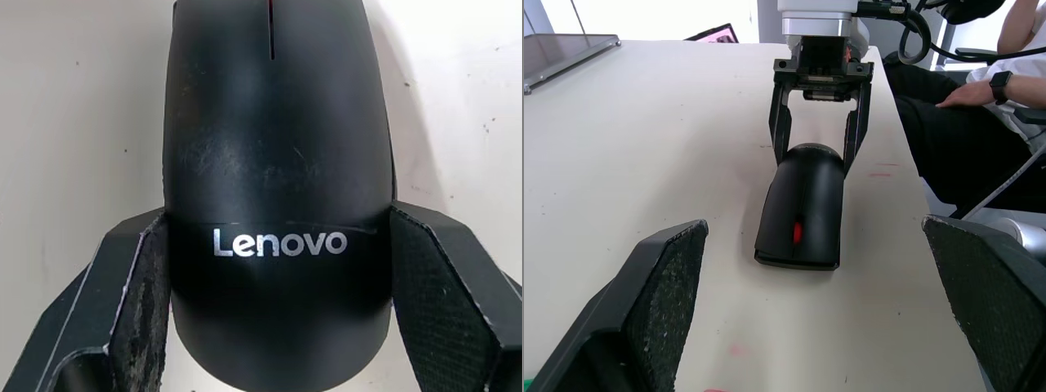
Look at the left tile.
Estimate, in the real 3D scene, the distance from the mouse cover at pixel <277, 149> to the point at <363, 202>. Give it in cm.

2.1cm

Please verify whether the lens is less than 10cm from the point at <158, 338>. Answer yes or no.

yes

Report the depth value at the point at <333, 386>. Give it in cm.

9.3cm

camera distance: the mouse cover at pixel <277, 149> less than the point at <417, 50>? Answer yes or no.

yes

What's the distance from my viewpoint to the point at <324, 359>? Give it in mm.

89mm

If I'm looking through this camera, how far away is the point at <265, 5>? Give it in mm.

105mm

